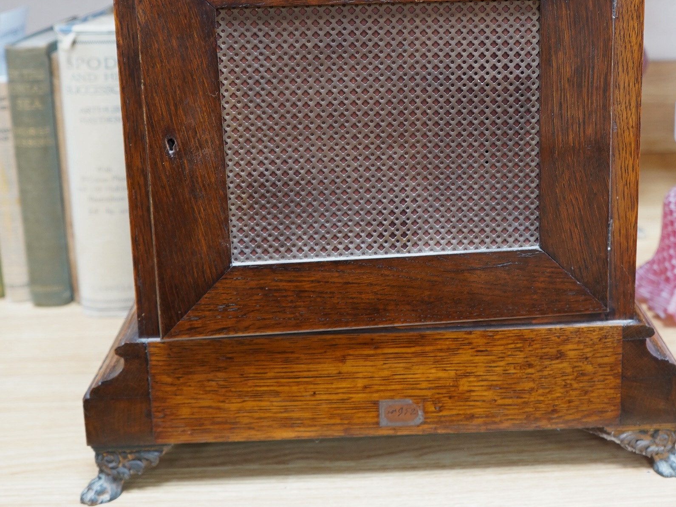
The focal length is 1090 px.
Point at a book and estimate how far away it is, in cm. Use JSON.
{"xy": [95, 164], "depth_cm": 72.5}
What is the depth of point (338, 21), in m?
0.545
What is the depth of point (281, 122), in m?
0.551
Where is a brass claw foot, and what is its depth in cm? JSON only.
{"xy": [652, 448], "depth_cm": 57.2}
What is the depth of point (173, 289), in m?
0.548
